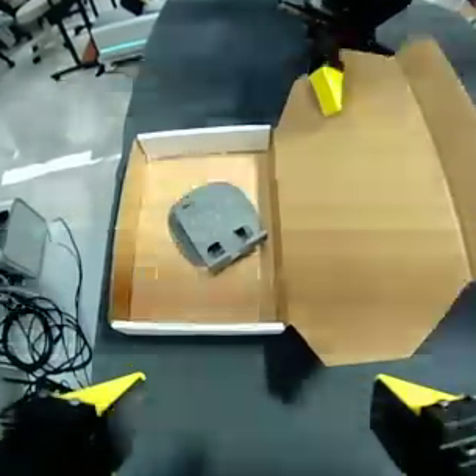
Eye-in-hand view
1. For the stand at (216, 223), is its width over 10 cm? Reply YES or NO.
NO.
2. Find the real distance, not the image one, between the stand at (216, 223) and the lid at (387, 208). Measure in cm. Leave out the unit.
16.0
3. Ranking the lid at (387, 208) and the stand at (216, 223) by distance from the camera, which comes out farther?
stand
